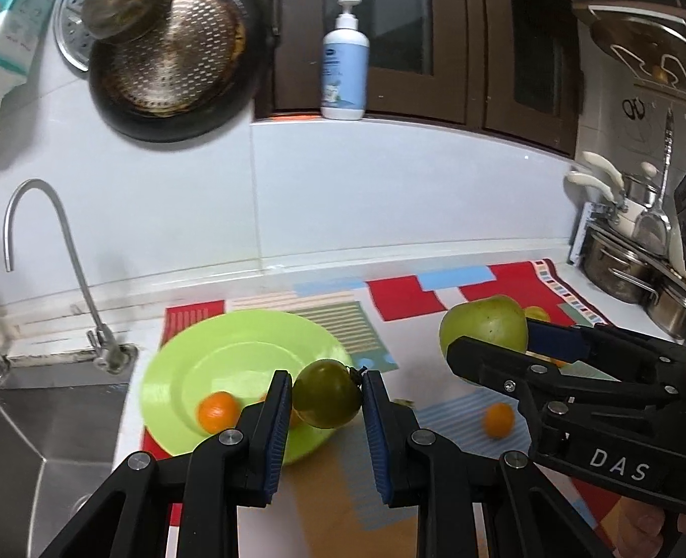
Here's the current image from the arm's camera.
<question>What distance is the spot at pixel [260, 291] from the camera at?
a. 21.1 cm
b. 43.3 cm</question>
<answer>b</answer>
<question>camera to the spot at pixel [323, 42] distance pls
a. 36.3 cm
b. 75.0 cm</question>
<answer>a</answer>
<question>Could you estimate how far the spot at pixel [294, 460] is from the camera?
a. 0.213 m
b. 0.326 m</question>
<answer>a</answer>
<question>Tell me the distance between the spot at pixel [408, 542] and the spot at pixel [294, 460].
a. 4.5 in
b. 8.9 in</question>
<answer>a</answer>
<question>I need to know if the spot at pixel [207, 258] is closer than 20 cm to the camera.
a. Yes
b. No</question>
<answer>b</answer>
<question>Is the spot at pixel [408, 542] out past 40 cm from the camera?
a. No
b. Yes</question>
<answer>a</answer>
